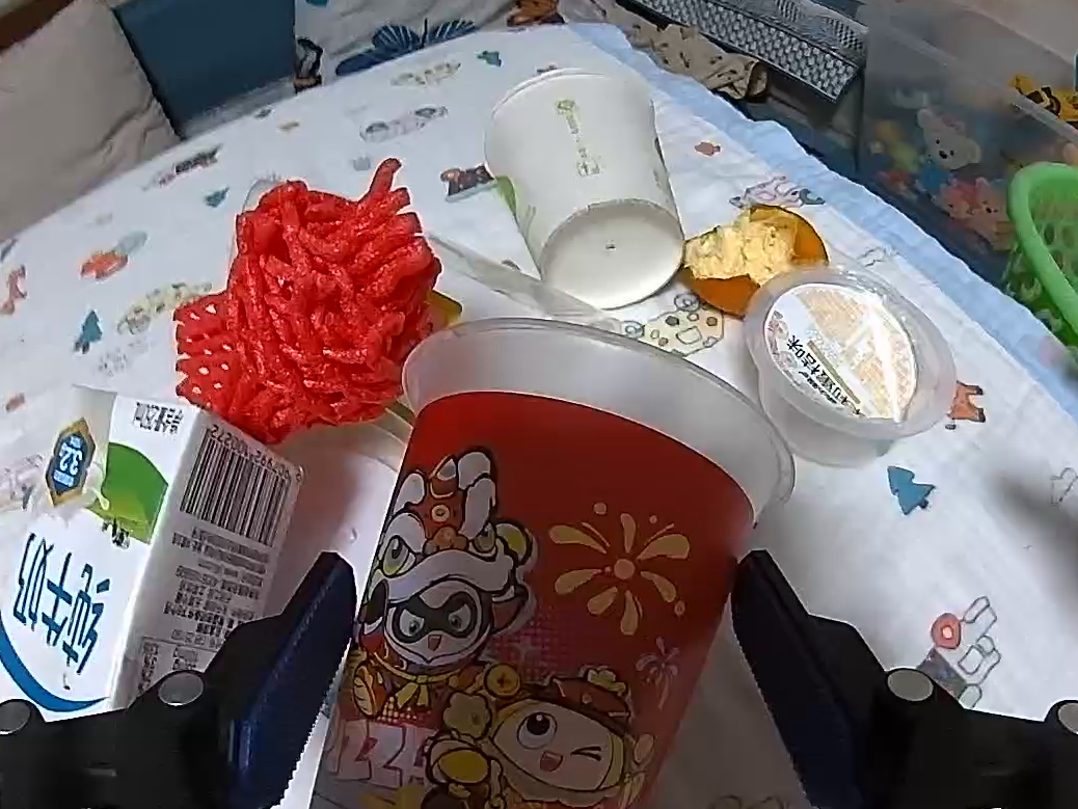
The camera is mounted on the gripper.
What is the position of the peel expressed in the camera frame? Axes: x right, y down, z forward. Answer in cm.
(8.2, -5.4, 22.4)
